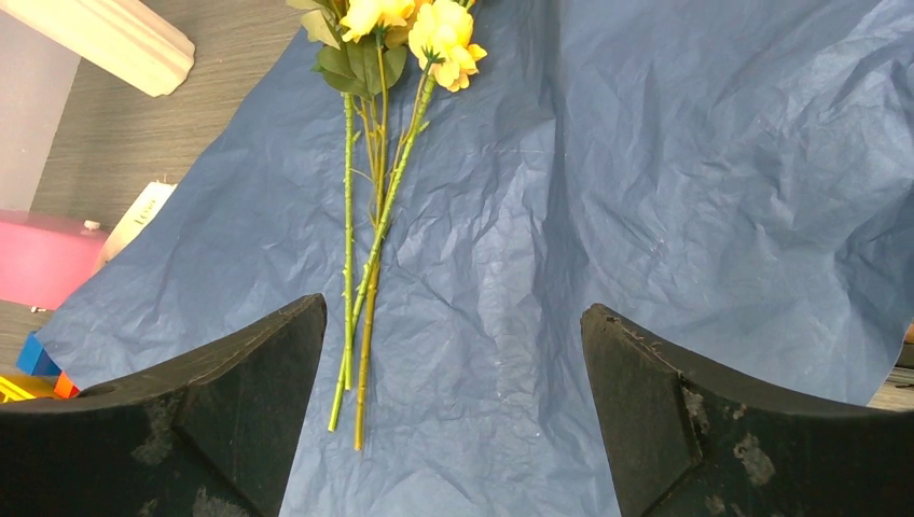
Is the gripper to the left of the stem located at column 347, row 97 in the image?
no
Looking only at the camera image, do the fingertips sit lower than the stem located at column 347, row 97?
Yes.
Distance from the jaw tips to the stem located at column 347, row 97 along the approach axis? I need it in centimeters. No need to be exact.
The stem located at column 347, row 97 is 29 cm ahead.
